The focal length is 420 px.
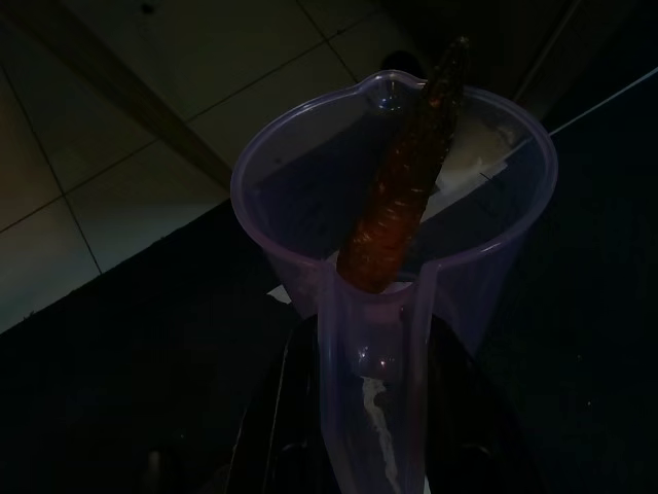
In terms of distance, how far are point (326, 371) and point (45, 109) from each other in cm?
93.4

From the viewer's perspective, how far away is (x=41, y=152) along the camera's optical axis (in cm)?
76.7

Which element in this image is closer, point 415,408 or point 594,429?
point 415,408

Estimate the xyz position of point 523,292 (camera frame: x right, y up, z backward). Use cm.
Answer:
(28.0, -7.3, -59.0)

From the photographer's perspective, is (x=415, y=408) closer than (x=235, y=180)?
Yes

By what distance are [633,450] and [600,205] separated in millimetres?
334

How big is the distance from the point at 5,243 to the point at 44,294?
13.3 centimetres

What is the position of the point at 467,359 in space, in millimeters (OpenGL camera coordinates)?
(27, -23, -81)

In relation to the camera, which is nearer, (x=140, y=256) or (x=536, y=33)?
(x=536, y=33)

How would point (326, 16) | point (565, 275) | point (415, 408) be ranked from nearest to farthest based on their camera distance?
point (415, 408) < point (565, 275) < point (326, 16)

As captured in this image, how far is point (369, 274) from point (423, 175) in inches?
1.26

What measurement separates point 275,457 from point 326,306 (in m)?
0.035

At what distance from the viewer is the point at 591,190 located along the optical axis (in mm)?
612

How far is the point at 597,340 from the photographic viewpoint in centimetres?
56.7

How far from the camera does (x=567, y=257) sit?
0.595 metres

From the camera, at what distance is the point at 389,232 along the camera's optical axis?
118 mm

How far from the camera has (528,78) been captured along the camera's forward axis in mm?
505

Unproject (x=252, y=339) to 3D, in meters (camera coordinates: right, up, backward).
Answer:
(-0.117, -0.147, -0.626)

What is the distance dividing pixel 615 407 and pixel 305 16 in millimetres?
791

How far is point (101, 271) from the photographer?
68.8cm

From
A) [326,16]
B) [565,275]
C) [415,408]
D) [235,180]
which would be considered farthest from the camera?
[326,16]

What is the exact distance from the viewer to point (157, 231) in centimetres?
69.1

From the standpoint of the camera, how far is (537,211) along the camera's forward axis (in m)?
0.118
